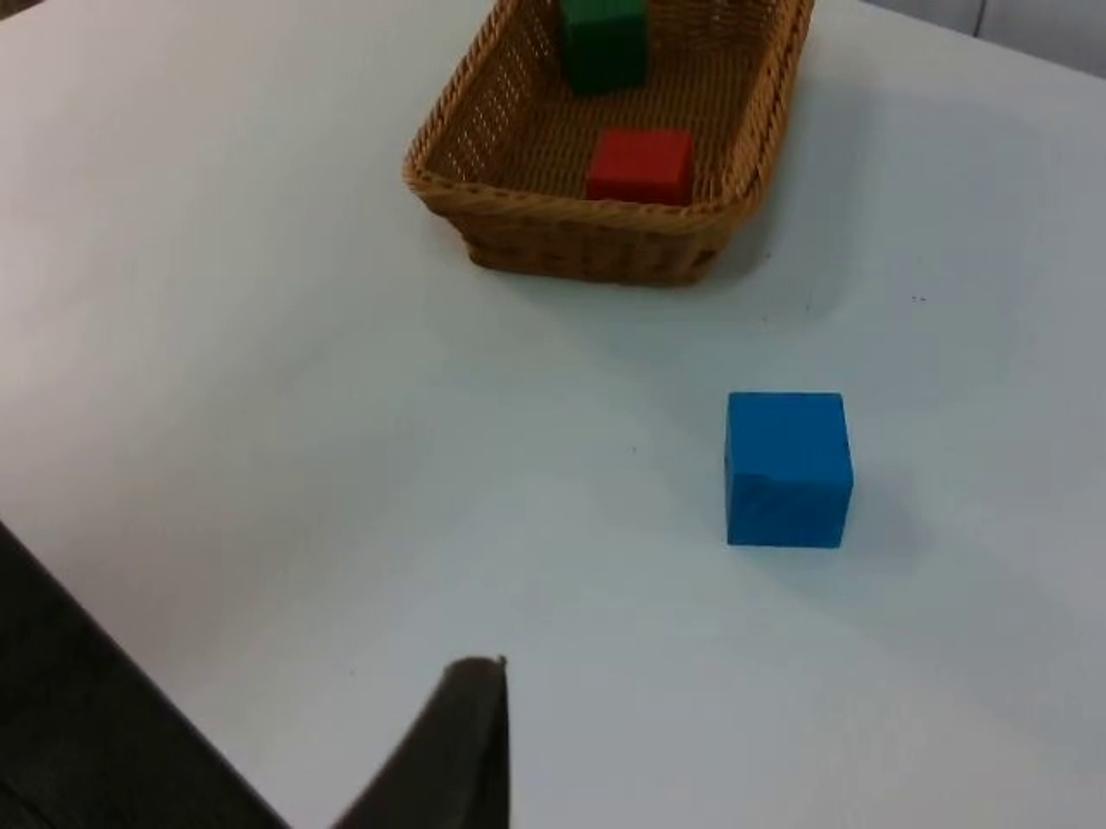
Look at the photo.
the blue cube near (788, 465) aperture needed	5 centimeters.
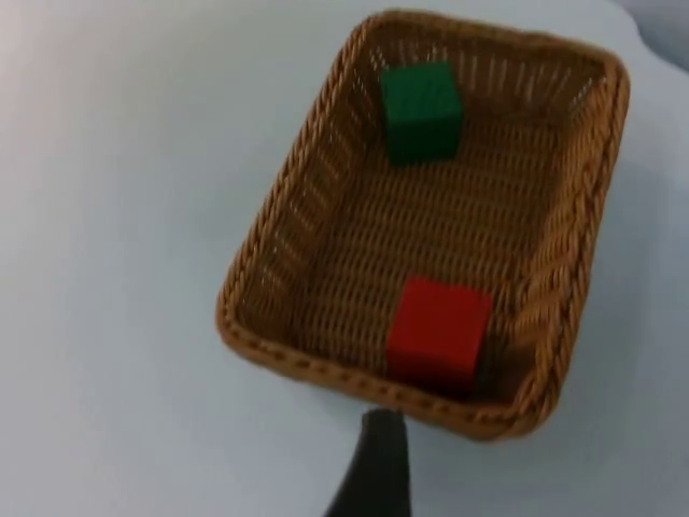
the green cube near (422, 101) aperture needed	5 centimeters.
